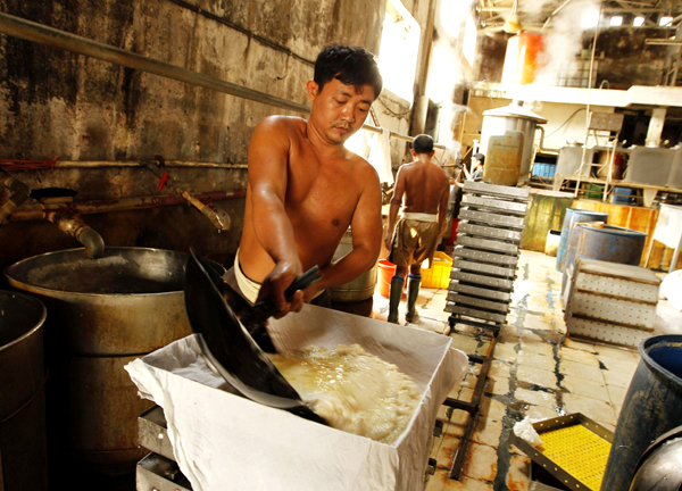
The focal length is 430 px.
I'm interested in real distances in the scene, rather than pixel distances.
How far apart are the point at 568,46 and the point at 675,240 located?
1107 centimetres

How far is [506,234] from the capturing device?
538cm

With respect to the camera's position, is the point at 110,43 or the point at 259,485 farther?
the point at 110,43

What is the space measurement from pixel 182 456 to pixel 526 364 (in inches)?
186

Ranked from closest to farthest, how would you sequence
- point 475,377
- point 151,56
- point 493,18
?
point 151,56 → point 475,377 → point 493,18

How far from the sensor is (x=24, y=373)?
1.77 m

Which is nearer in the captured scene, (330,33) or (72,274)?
(72,274)

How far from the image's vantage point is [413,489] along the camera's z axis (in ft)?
3.82

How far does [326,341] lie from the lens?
1904 millimetres

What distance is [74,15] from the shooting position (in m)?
2.68

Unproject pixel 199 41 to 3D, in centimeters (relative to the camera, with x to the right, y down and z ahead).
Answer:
(-120, -173, 367)

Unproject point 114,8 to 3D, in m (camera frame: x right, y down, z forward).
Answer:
(-1.52, -1.59, 2.91)

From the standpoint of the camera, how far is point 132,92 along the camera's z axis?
3188mm

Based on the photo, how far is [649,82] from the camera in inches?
670

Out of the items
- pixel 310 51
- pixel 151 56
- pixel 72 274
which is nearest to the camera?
pixel 72 274

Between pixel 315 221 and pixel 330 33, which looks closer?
pixel 315 221

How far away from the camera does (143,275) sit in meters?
2.97

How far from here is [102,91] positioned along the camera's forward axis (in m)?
2.98

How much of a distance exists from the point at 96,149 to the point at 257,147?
165 centimetres

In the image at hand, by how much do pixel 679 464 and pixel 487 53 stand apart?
2111 cm

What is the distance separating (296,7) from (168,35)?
7.09 ft

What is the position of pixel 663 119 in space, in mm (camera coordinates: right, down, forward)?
(10546, -4111, 14195)

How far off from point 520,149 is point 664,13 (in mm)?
15663
